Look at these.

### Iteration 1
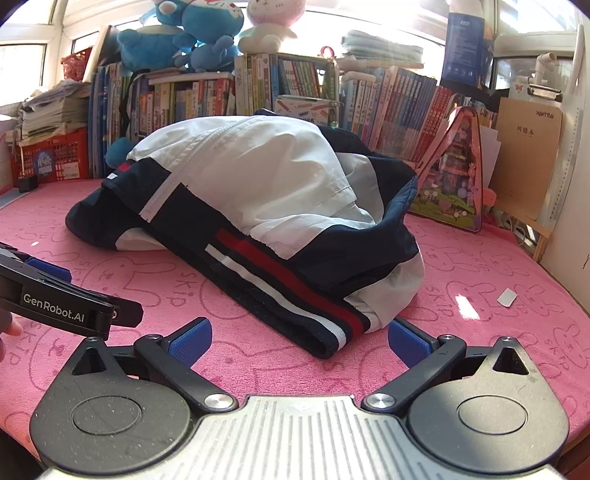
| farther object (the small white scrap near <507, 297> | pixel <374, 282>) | The small white scrap near <507, 297>. |
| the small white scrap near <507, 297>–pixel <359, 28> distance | 0.76 meters. |

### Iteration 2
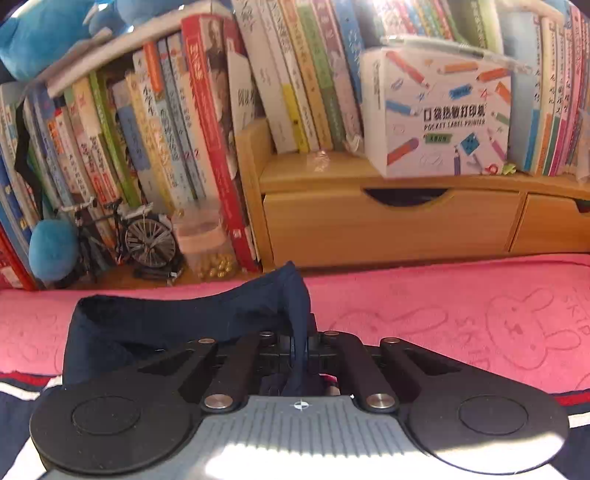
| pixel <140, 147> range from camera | 0.23 meters. |
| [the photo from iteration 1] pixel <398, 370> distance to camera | 0.19 meters. |
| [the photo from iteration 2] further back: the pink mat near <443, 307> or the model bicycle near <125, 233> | The model bicycle. |
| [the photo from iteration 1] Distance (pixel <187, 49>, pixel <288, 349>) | 0.66 meters. |
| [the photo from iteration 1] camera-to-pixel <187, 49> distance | 0.47 meters. |
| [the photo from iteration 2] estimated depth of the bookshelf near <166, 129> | 0.21 meters. |
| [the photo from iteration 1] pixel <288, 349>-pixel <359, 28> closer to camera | Pixel <288, 349>. |
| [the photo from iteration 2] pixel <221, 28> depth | 0.15 meters. |
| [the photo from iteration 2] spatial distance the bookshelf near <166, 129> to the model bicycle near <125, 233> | 0.12 meters. |
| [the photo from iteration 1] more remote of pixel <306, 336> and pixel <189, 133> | Pixel <189, 133>. |
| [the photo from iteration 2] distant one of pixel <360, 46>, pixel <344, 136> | Pixel <344, 136>. |
